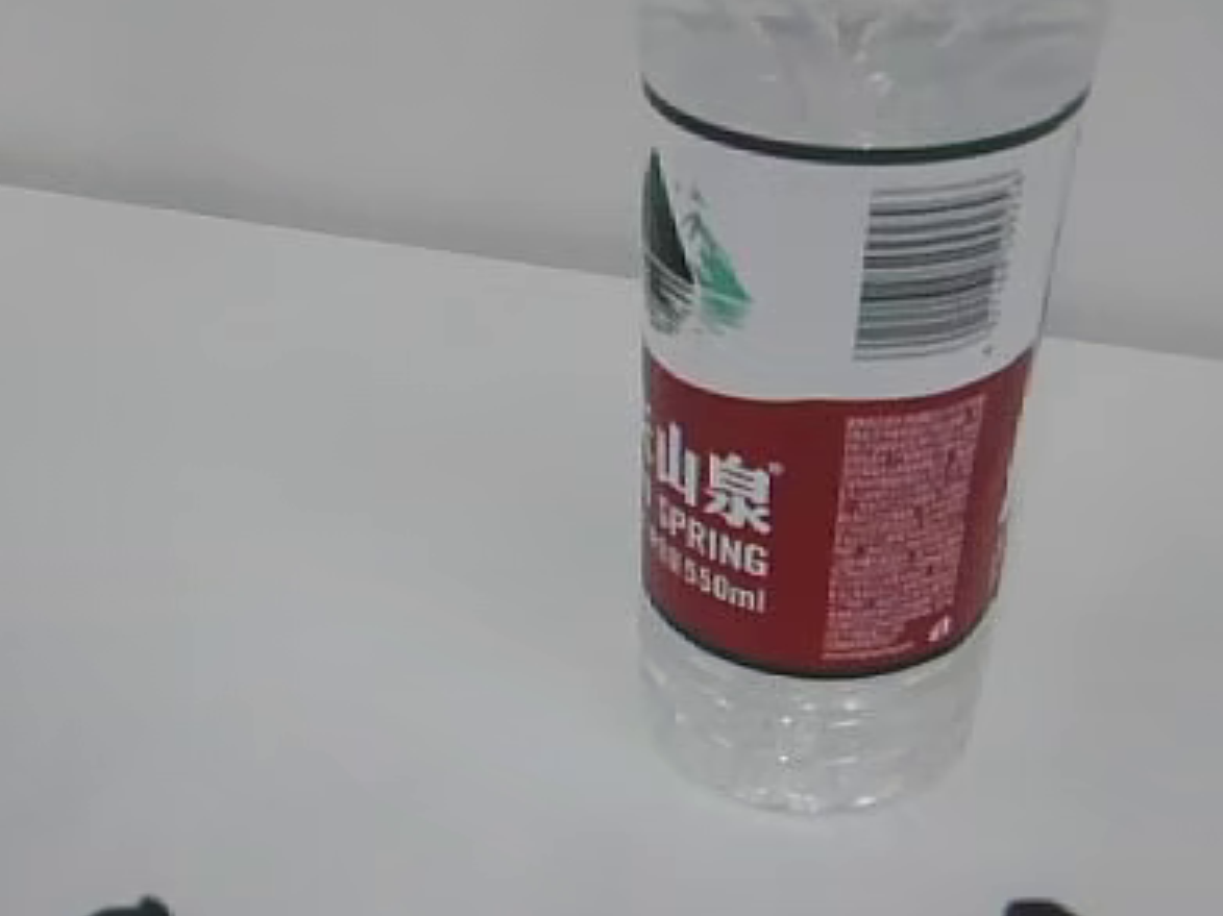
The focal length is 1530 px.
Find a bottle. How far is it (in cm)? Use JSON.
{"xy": [842, 386], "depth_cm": 22.1}
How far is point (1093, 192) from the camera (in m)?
0.408
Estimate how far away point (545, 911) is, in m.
0.263
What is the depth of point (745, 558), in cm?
24.5
